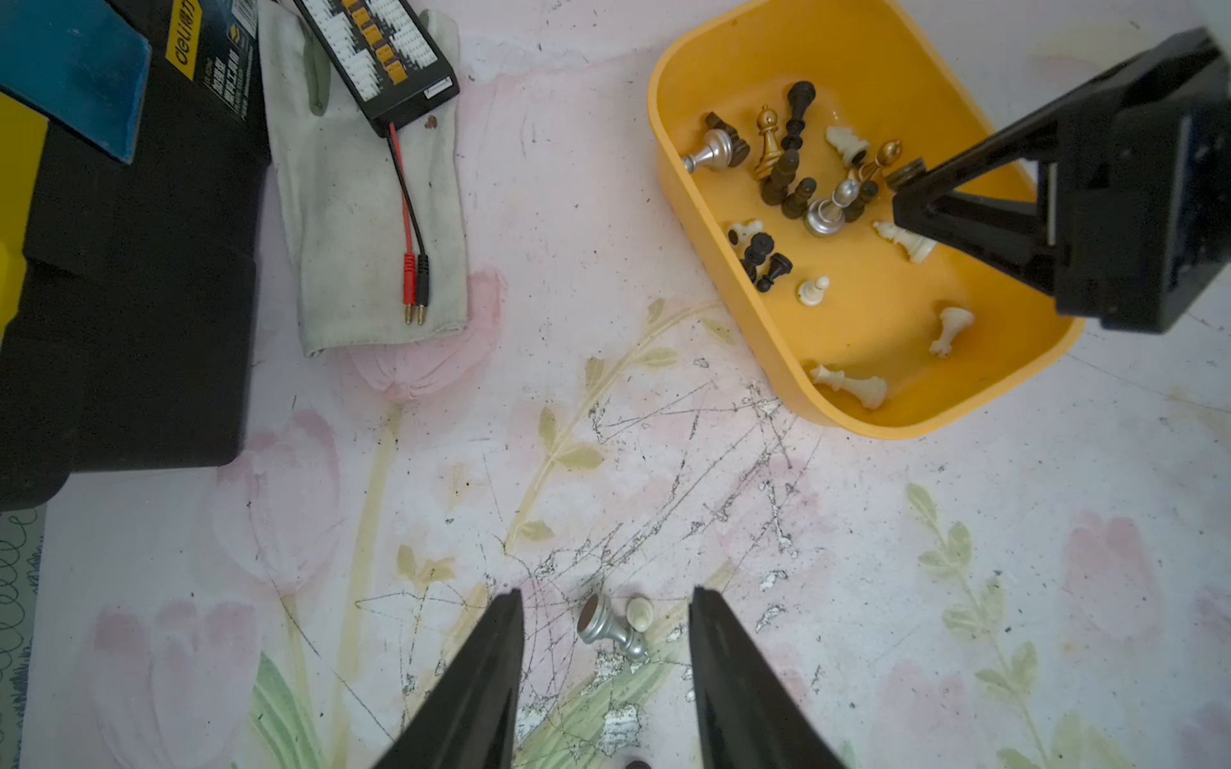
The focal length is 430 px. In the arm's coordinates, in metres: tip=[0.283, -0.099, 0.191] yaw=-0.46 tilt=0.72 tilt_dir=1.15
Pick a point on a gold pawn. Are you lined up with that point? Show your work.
Gold pawn: pixel (767, 121)
Where the gripper would land if it went straight down: (617, 537)
Gap right in the image: about 0.101 m
Gap up in the image: about 0.243 m
Image right, in the arm's axes = (cos(yaw), sin(yaw)) = (cos(-0.46), sin(-0.46)) = (0.896, -0.444)
Image up, in the arm's axes = (-sin(yaw), cos(yaw)) = (0.444, 0.896)
Move = gap right * image right + gap up * image up = 0.101 * (0.896, -0.444) + 0.243 * (0.444, 0.896) = (0.198, 0.173) m
Goal = tip + move = (0.283, -0.099) + (0.198, 0.173) = (0.481, 0.074) m
Distance to move = sqrt(0.198^2 + 0.173^2) = 0.263 m
Lined up (within 0.02 m)? 0.263 >= 0.02, so no
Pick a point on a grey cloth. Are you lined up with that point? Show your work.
Grey cloth: pixel (340, 190)
Where the gripper would land if it went straight down: (617, 537)
Gap right in the image: about -0.183 m
Gap up in the image: about 0.209 m
Image right, in the arm's axes = (cos(yaw), sin(yaw)) = (cos(-0.46), sin(-0.46)) = (0.896, -0.444)
Image up, in the arm's axes = (-sin(yaw), cos(yaw)) = (0.444, 0.896)
Move = gap right * image right + gap up * image up = -0.183 * (0.896, -0.444) + 0.209 * (0.444, 0.896) = (-0.071, 0.269) m
Goal = tip + move = (0.283, -0.099) + (-0.071, 0.269) = (0.212, 0.170) m
Distance to move = sqrt((-0.071)^2 + 0.269^2) = 0.278 m
Lined up (within 0.02 m)? 0.278 >= 0.02, so no
